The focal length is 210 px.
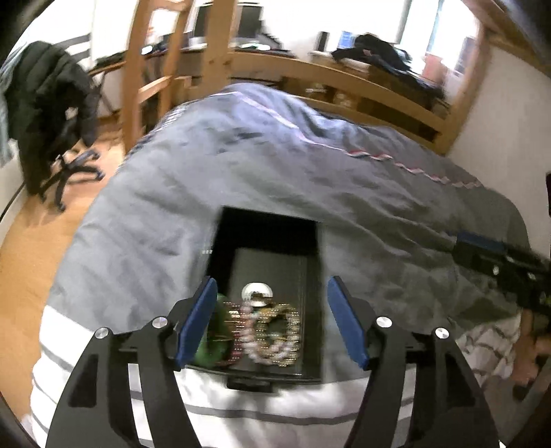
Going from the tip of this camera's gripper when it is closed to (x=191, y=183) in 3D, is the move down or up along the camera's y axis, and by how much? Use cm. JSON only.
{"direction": "up", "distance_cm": 10.0}

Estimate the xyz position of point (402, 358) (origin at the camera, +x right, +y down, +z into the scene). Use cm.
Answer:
(4.5, 4.5, 5.4)

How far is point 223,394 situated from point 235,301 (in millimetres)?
110

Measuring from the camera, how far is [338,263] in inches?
11.49

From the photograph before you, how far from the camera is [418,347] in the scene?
61mm

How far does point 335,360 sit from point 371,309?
169 millimetres

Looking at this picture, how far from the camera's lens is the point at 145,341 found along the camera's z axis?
61 mm

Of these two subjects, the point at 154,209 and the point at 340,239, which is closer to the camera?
the point at 154,209

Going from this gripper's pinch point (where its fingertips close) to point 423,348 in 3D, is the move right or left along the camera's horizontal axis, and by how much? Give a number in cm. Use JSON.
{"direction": "right", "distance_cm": 6.0}

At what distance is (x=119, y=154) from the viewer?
1240 millimetres

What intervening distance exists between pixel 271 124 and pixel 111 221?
363 millimetres

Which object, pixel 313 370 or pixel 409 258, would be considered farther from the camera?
pixel 409 258

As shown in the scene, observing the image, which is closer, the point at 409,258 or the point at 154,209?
the point at 154,209

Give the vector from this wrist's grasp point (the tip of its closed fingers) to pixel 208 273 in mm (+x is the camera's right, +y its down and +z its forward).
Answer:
(-63, 8, 67)

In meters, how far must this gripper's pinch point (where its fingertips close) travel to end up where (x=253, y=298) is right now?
0.12

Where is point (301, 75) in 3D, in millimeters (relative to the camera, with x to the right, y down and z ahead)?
(96, -539, 598)

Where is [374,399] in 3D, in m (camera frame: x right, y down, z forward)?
(0.029, 0.048, 0.041)

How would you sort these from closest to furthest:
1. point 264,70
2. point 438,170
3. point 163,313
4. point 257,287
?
1. point 163,313
2. point 257,287
3. point 438,170
4. point 264,70

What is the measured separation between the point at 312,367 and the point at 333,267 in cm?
14.8

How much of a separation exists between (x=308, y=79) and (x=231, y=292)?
728 millimetres

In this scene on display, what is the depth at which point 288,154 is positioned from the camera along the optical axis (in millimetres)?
414

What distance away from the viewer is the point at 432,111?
69.5cm

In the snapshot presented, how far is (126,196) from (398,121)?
104.7cm

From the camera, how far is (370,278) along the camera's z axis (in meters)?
0.29

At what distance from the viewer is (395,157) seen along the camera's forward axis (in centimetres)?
50.3

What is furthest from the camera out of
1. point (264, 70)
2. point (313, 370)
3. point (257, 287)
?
point (264, 70)

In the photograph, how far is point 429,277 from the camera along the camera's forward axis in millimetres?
301
